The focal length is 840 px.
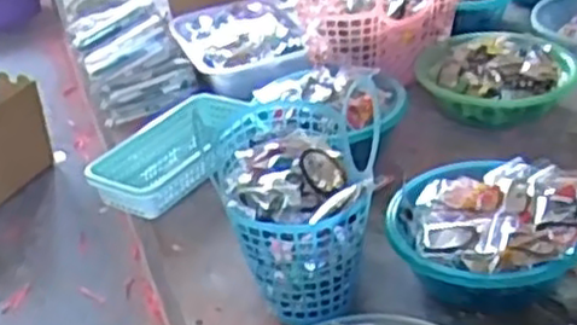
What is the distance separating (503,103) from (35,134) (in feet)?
3.017

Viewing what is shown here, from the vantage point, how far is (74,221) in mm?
1510

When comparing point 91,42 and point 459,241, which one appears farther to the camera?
point 91,42

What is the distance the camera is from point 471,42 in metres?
1.354

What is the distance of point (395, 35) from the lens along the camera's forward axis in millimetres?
1332

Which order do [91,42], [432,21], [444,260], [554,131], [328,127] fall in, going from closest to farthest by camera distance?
[444,260], [328,127], [554,131], [432,21], [91,42]

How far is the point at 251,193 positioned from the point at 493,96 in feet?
1.628

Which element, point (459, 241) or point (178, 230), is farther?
point (178, 230)

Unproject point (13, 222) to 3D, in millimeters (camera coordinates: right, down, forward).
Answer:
(-500, 110, 1526)

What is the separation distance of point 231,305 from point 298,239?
0.633 ft

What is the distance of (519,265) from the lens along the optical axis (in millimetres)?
870

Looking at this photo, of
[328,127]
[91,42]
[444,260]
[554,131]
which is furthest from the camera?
[91,42]

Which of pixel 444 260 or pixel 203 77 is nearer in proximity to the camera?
pixel 444 260

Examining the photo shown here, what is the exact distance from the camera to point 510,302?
920 mm

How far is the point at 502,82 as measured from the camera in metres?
1.254

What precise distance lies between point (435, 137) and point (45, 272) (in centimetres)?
68.6

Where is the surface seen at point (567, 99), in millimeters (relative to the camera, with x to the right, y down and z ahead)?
(430, -96, 1301)

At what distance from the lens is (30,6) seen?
8.191ft

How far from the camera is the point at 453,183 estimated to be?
1.008m

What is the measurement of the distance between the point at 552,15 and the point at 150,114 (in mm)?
730

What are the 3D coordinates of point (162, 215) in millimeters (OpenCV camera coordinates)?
(-175, 74, 1164)

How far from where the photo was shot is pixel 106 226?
1.462 metres

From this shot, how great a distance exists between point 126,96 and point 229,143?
389mm
